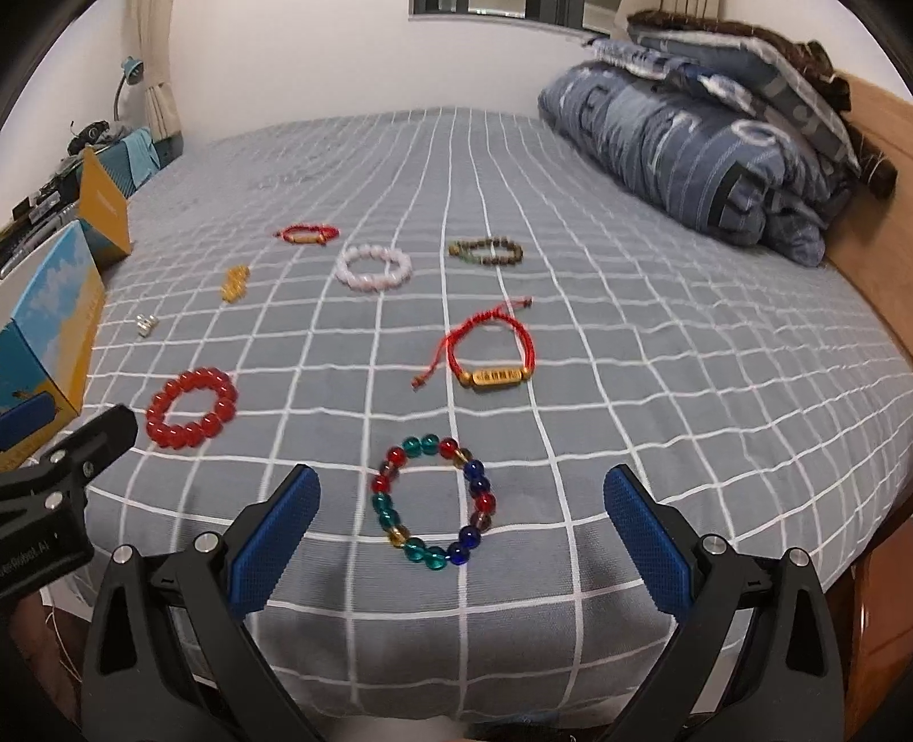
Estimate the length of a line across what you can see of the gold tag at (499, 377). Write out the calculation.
Actual size ≈ 3.0 cm
Opposite edges: (472, 380), (522, 375)
Size in pixels = sqrt((522 - 472)^2 + (380 - 375)^2) = 50 px
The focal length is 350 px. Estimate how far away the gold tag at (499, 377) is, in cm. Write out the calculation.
Distance from the camera = focal length * actual size / size in pixels = 350 * 3.0 / 50 = 21.0 cm
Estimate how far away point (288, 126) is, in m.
0.877
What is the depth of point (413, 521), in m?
0.150
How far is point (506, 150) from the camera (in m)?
0.756
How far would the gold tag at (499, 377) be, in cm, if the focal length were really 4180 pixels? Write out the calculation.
Distance from the camera = focal length * actual size / size in pixels = 4180 * 3.0 / 50 = 250.8 cm
